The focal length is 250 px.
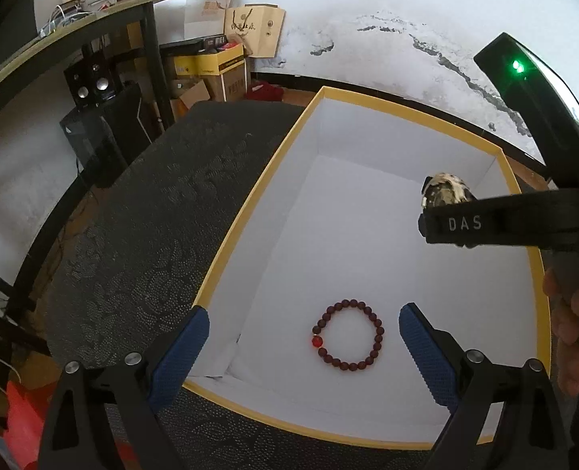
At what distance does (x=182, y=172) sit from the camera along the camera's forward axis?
1.040 feet

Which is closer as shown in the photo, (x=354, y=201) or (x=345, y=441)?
(x=345, y=441)

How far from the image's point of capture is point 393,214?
0.277m

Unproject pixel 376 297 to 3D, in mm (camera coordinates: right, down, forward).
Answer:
(83, 60, 221)

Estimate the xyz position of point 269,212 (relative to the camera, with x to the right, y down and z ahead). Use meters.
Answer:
(-0.016, -0.018, 0.198)

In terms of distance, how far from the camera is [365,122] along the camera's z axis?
26.8cm

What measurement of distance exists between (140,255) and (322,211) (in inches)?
8.46

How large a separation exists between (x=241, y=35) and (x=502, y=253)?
5.020ft

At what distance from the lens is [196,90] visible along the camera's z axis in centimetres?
89.8

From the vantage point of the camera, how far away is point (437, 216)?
0.111 metres

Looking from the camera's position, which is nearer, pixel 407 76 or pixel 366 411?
pixel 366 411

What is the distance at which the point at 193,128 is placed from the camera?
381 millimetres

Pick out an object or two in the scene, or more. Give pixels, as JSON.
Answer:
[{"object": "dark red bead bracelet", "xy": [349, 335]}]

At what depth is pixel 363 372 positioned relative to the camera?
18.2 centimetres

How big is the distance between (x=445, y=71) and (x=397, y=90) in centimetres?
35.2

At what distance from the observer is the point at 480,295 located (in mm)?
207
